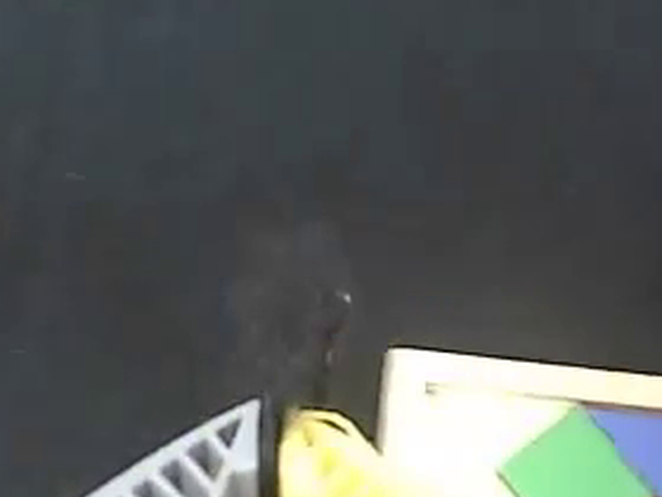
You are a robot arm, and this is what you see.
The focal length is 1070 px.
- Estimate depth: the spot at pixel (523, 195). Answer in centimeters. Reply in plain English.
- The camera is separated from the spot at pixel (523, 195) by 35.9 cm.
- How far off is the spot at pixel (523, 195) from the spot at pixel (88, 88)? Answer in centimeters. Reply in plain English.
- The segment joining the spot at pixel (88, 88) and the spot at pixel (523, 195) has a length of 15.0 cm.
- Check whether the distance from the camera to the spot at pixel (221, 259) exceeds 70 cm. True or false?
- False
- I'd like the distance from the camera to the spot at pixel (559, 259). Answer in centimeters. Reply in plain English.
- The spot at pixel (559, 259) appears at a camera distance of 35.4 cm.
